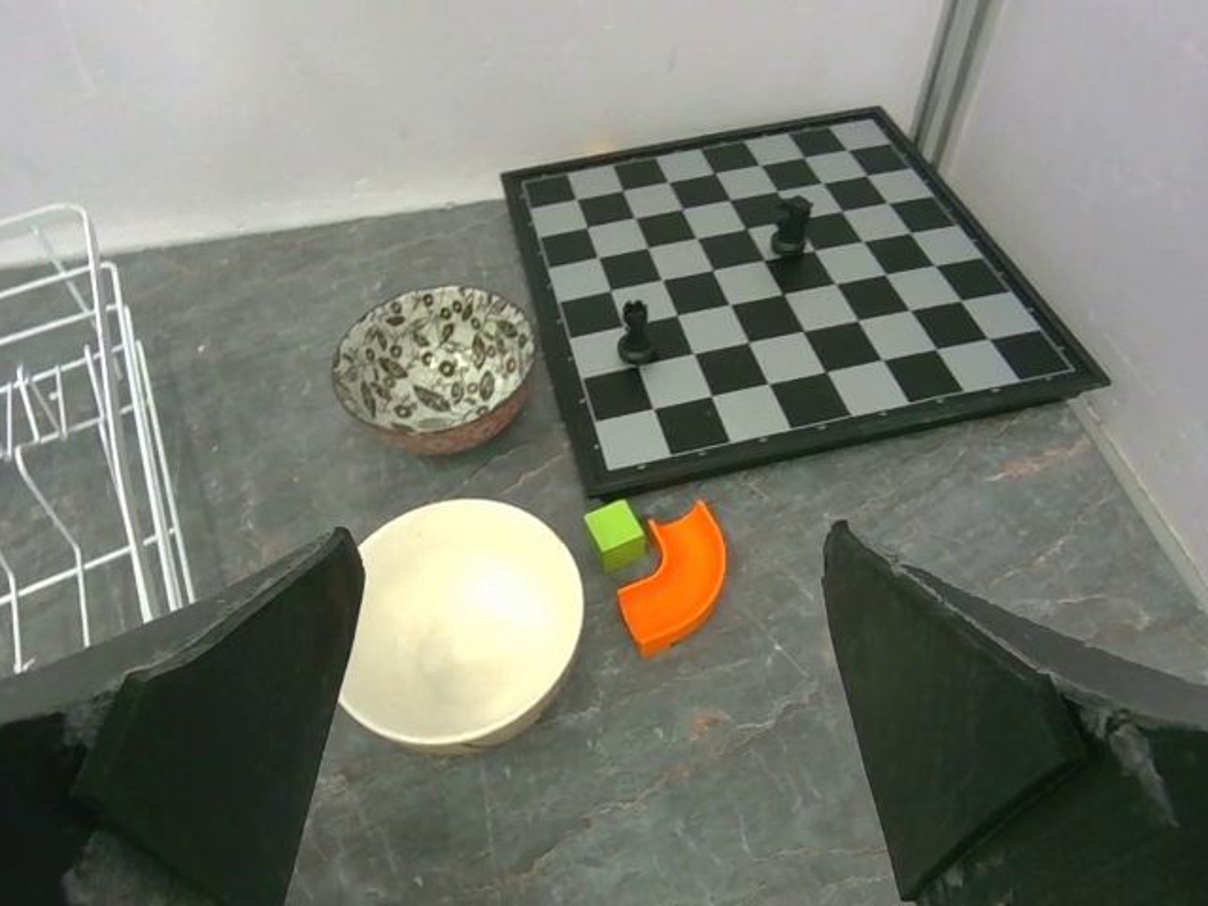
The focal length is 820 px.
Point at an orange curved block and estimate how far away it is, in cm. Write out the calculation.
Pixel: (665, 603)
Opposite edges: (641, 655), (706, 506)
Size in the image = √((706 − 641)² + (655 − 506)²) = 163 px
Real size ≈ 8.7 cm
Depth = focal length × real size / size in the image = 820 × 8.7 / 163 = 43.8 cm
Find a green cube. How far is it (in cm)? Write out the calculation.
Pixel: (610, 523)
Opposite edges: (606, 507), (628, 563)
Size in the image = √((628 − 606)² + (563 − 507)²) = 60 px
Real size ≈ 3.1 cm
Depth = focal length × real size / size in the image = 820 × 3.1 / 60 = 42.4 cm
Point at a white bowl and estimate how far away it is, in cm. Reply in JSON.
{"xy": [465, 642], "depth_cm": 40.5}
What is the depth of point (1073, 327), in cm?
53.7
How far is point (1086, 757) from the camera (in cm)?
7.0
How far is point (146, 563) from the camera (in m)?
0.449
